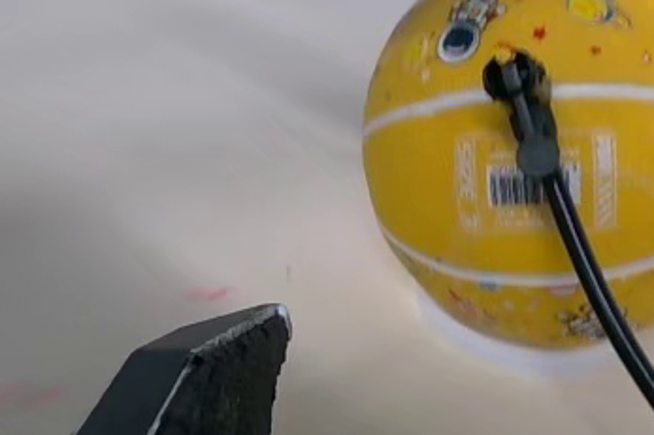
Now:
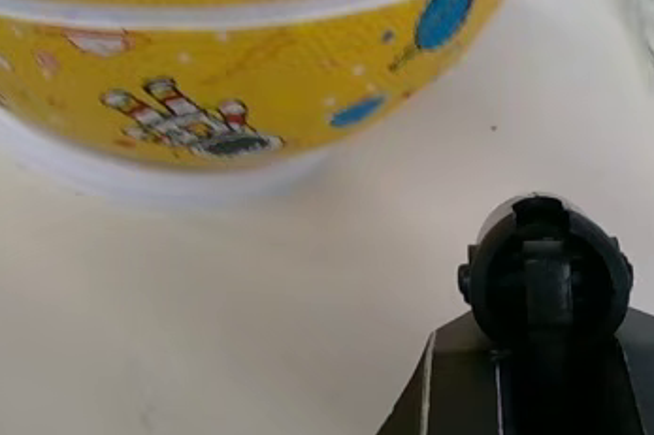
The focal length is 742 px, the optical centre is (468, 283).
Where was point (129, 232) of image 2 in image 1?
[543, 392]
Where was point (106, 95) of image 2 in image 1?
[558, 314]
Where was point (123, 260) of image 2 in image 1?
[545, 409]
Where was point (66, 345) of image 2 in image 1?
out of view
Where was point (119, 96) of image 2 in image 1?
[565, 314]
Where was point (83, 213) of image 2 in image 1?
[516, 384]
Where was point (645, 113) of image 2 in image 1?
out of view
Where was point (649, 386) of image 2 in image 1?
on the gripper
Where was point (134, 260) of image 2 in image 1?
[551, 408]
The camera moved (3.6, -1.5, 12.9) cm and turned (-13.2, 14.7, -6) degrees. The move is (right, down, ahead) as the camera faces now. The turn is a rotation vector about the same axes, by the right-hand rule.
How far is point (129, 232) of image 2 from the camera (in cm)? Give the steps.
In image 1: (543, 392)
Lens distortion: small
Without the rotation = (543, 392) rotated by (13.2, -14.7, 6) degrees = (348, 217)
Shift in x = 348 - 129 = 219 px
Pixels from centre = 348 - 468 = -120 px
Depth = (focal length · move right - pixels from centre · move ahead) / shift = (742 · 3.6 - (-120) · 12.9) / 219 = (2671.2 - (-1548)) / 219 = 4219.2 / 219 = 19.3 cm
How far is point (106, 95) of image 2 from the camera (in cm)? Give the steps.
In image 1: (558, 314)
Lens distortion: small
Without the rotation = (558, 314) rotated by (13.2, -14.7, 6) degrees = (371, 140)
Shift in x = 371 - 106 = 265 px
Pixels from centre = 371 - 468 = -97 px
Depth = (focal length · move right - pixels from centre · move ahead) / shift = (742 · 3.6 - (-97) · 12.9) / 265 = (2671.2 - (-1251.3)) / 265 = 3922.5 / 265 = 14.8 cm
